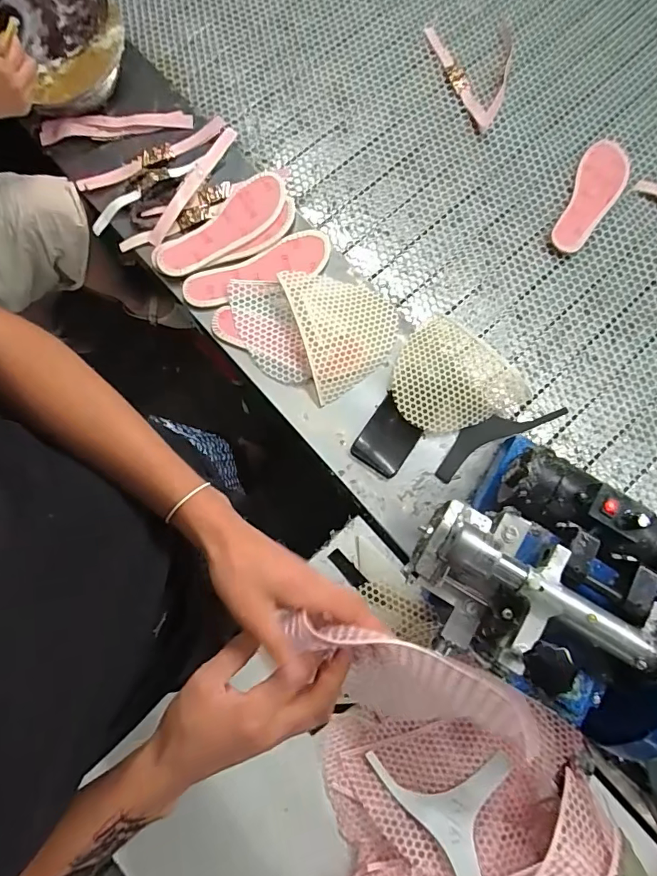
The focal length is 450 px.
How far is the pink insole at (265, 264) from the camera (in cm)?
71.7
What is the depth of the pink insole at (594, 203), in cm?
76.8
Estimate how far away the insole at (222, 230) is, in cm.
72.6
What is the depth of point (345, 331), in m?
0.667
